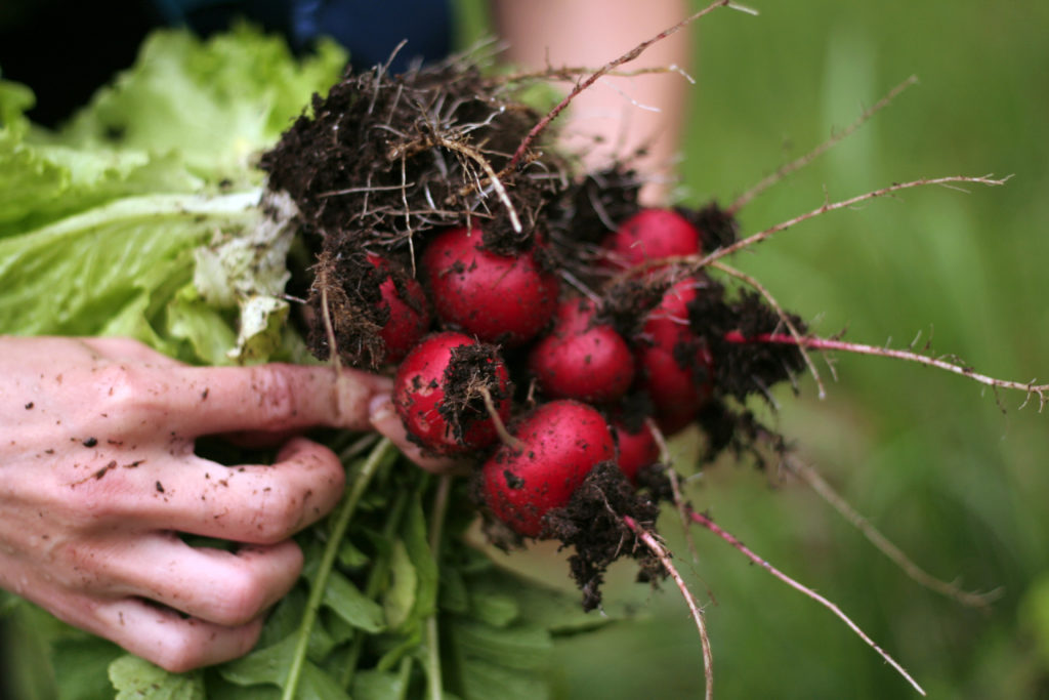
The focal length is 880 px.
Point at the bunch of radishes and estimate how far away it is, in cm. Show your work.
Position in the image: (541, 360)
Edges: (387, 360), (708, 357)
Size in pixels = √((708 − 387)² + (360 − 357)²) = 321 px
Real size ≈ 7.6 cm
Depth = focal length × real size ÷ size in pixels = 880 × 7.6 ÷ 321 = 20.8 cm
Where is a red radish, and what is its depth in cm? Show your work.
Position in the image: (675, 359)
Edges: (673, 286), (675, 430)
Size in pixels = √((675 − 673)² + (430 − 286)²) = 144 px
Real size ≈ 3.8 cm
Depth = focal length × real size ÷ size in pixels = 880 × 3.8 ÷ 144 = 23.2 cm
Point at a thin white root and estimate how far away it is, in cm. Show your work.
Position in the image: (885, 542)
Edges: (783, 461), (987, 608)
Size in pixels = √((987 − 783)² + (608 − 461)²) = 251 px
Real size ≈ 7.0 cm
Depth = focal length × real size ÷ size in pixels = 880 × 7.0 ÷ 251 = 24.5 cm
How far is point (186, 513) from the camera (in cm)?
20.2
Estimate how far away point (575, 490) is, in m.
0.201
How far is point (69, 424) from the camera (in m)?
0.199
